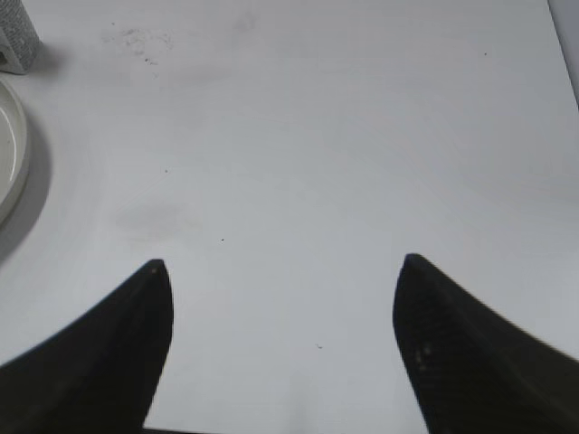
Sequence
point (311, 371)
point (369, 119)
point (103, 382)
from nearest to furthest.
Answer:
point (103, 382) → point (311, 371) → point (369, 119)

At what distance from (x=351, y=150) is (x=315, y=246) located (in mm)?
89

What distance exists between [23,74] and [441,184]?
0.365m

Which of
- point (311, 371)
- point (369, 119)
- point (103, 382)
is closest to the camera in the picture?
point (103, 382)

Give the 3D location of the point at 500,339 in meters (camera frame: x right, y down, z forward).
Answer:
(0.037, 0.025, 0.080)

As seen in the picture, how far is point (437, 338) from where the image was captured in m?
0.095

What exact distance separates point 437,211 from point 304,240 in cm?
10.3

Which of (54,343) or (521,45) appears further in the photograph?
(521,45)

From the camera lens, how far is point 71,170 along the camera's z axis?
34.5cm

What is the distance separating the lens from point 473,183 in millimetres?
346

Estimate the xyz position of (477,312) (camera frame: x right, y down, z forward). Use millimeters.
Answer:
(37, 22, 90)

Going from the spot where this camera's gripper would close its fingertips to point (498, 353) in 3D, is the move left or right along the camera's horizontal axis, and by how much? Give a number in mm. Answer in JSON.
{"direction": "right", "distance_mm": 36}

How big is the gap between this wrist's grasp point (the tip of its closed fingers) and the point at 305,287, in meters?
0.187

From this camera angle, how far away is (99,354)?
0.248ft

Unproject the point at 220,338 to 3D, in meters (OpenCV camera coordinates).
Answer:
(-0.046, 0.089, 0.287)

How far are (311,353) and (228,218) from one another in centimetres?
11.2

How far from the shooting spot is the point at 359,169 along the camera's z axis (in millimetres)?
351

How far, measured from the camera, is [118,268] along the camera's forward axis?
308mm

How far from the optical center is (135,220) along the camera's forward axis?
32.6 centimetres

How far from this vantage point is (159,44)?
0.410 metres

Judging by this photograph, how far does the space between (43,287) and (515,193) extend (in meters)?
0.346

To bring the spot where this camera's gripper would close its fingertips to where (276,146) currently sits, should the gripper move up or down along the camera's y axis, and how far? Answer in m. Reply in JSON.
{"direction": "up", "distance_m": 0.070}

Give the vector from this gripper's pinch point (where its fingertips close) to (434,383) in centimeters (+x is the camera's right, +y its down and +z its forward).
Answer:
(3.2, 1.5, -2.3)

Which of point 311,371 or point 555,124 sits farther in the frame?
point 555,124

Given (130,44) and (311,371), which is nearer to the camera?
(311,371)

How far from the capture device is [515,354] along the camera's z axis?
75 mm

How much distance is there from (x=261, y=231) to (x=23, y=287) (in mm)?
164
